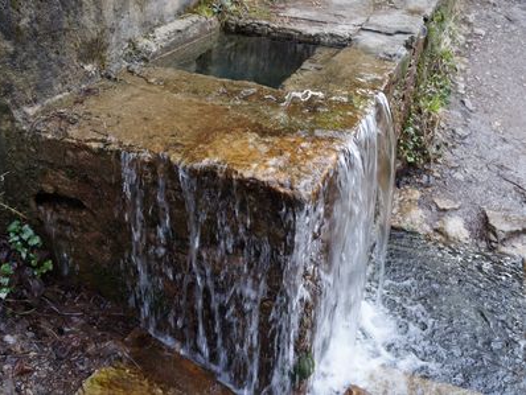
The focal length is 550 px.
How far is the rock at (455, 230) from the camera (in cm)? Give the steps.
Edge pixels: (435, 229), (467, 229)
Real size ≈ 24.9 cm
Size in the image = 467 - 435 = 32 px
Depth = focal length × real size / size in the image = 550 × 24.9 / 32 = 428.0 cm
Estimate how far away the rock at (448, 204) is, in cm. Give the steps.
Edge pixels: (434, 203), (460, 204)
Real size ≈ 20.9 cm
Size in the image = √((460 - 434)² + (204 - 203)²) = 26 px
Depth = focal length × real size / size in the image = 550 × 20.9 / 26 = 442.1 cm
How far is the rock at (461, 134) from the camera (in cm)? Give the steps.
Edge pixels: (453, 130), (470, 134)
Real size ≈ 16.6 cm
Size in the image = √((470 - 453)² + (134 - 130)²) = 17 px
Depth = focal length × real size / size in the image = 550 × 16.6 / 17 = 537.1 cm
